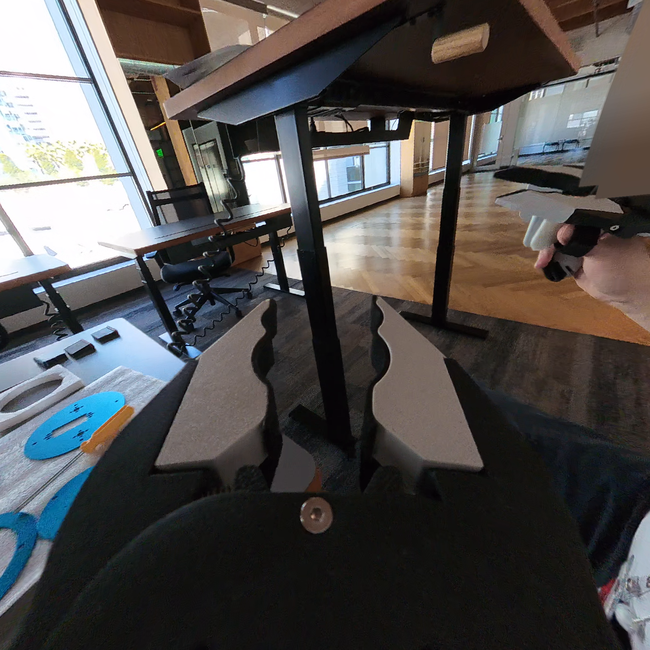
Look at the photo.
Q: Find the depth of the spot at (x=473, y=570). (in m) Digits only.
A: 0.043
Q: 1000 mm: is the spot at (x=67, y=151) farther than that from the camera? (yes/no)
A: Yes.
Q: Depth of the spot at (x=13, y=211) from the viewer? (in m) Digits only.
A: 2.487
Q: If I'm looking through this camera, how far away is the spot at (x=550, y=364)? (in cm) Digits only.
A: 133.9
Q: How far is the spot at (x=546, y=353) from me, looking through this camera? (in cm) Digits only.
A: 140.6
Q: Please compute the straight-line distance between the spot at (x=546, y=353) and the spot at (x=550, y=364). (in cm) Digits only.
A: 9.0
